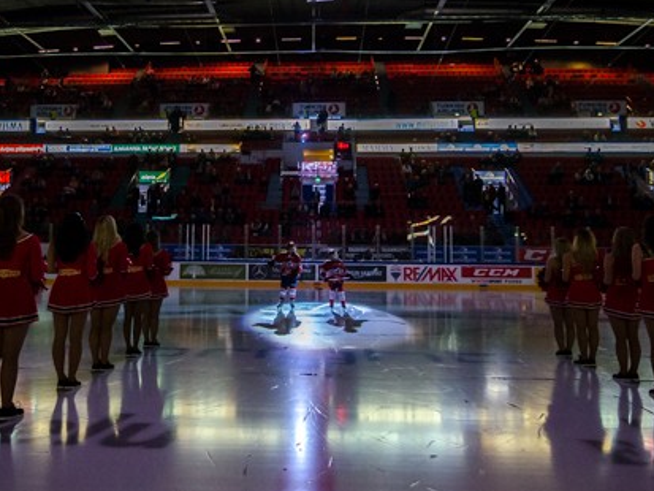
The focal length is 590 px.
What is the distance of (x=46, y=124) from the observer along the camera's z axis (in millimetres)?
26548

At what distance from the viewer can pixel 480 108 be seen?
27.4 metres

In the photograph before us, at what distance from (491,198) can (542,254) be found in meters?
3.70

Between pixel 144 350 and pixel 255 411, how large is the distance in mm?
3347

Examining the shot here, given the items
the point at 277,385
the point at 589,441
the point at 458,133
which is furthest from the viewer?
the point at 458,133

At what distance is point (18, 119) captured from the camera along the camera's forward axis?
2640cm

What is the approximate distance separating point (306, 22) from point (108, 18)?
7748mm

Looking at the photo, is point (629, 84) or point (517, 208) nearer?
point (517, 208)

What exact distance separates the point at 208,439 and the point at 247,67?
93.5ft

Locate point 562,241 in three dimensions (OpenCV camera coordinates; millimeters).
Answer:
(3047, -73, 7914)

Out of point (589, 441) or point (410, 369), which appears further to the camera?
point (410, 369)

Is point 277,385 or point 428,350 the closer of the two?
point 277,385

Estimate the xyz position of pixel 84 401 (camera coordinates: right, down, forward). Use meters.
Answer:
(-2.15, 1.37, 5.23)

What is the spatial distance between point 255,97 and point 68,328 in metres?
23.6

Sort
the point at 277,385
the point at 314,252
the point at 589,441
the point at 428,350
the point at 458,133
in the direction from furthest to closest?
1. the point at 458,133
2. the point at 314,252
3. the point at 428,350
4. the point at 277,385
5. the point at 589,441

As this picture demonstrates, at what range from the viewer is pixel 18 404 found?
514 centimetres

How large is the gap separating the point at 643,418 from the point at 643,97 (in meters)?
26.7

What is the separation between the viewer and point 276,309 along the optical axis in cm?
1276

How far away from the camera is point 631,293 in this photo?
21.0 feet

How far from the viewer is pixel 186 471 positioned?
362cm

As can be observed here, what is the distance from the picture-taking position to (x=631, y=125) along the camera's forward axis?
26.2 metres

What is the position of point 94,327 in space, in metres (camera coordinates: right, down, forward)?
(-2.62, 0.91, 6.58)

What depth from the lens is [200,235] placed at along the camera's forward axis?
20.7m
